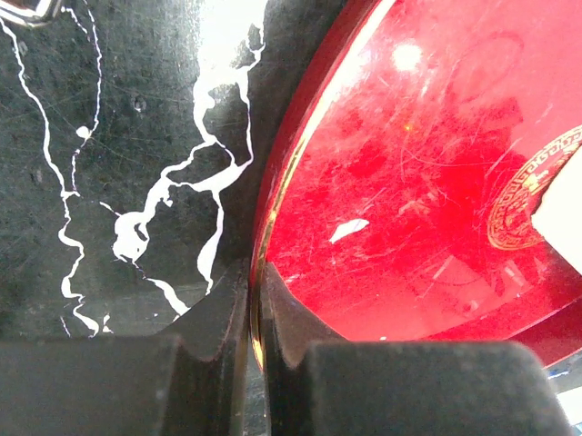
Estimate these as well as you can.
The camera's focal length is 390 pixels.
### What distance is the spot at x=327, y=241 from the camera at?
I'd estimate 0.149 m.

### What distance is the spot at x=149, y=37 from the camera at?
I'd estimate 0.090 m.

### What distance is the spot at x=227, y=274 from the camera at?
I'd estimate 0.122 m.

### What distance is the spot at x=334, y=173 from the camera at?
I'd estimate 0.130 m.

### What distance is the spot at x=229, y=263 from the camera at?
I'd estimate 0.146 m.

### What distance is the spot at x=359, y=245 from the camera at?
I'd estimate 0.158 m.

